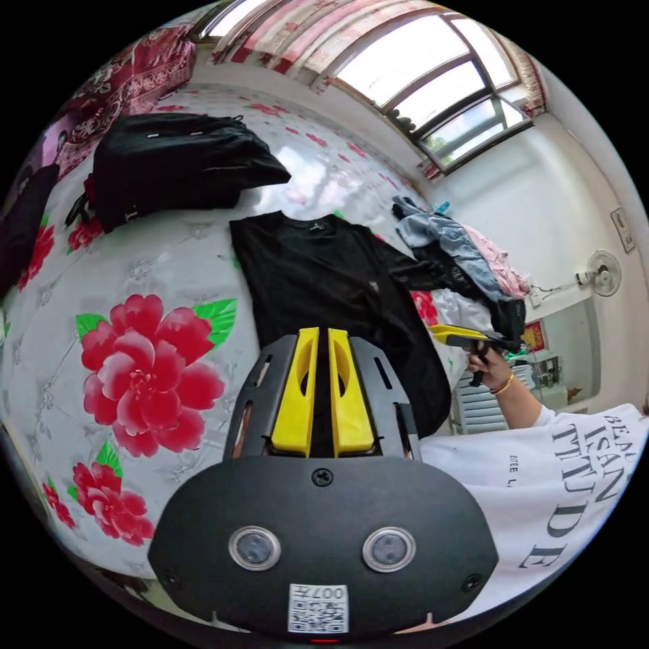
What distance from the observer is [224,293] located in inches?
9.90

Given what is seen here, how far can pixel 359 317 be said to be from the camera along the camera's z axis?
0.394m

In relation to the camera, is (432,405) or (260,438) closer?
(260,438)

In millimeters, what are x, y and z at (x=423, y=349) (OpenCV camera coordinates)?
(277, 55, 499)

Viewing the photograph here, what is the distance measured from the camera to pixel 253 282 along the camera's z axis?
27.3 centimetres

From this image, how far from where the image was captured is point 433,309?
665 millimetres

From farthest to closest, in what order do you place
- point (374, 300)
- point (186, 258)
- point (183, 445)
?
point (374, 300) > point (186, 258) > point (183, 445)

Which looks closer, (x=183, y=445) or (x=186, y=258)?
(x=183, y=445)

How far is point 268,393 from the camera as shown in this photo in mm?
76

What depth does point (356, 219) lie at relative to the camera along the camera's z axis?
0.562 m

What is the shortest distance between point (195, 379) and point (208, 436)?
72 millimetres

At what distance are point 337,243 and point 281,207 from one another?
15.8 cm

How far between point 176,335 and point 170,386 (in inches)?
2.50

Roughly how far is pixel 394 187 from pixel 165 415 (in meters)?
1.650

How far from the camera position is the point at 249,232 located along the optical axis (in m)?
0.285

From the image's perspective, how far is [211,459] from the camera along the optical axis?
174 mm

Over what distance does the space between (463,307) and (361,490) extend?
948 millimetres

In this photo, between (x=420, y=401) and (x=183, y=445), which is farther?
(x=420, y=401)

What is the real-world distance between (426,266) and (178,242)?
812mm

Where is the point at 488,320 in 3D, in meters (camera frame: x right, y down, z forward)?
(0.765, -0.046, 0.703)

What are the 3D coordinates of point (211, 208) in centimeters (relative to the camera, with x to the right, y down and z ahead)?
(-21.4, -22.6, 27.4)

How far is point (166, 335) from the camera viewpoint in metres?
0.188

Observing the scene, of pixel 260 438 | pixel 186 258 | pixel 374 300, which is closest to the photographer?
pixel 260 438
